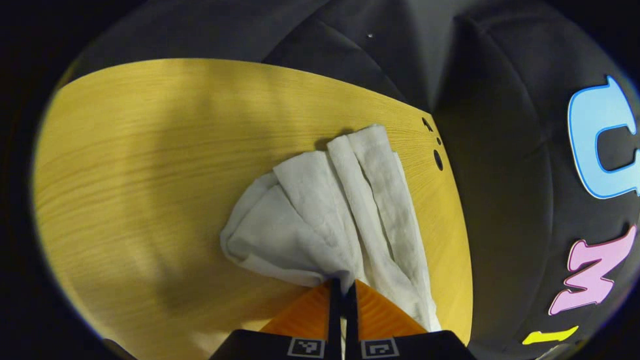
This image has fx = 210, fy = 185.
> At what distance from the camera does the black cloth wall at x=501, y=83 appear? I need it in mm. Roughly is fine. Just the number.
312
> Out of the spot at x=207, y=302 and the spot at x=514, y=158, which one is the farther away?
spot at x=514, y=158
> So how far away from us is the spot at x=361, y=276 in this picture? I need it in mm. Roughly is fine. Just the number.
152
> What's the length of the vector from the spot at x=280, y=167 to the black cloth wall at x=501, y=83? I need it in mm. Roughly is fine. Just the number.
563
> How far would I have to move to get from the spot at x=464, y=180 to the spot at x=401, y=151 in a straight line? I need it in mm. Roughly is fine. Just the number.
383
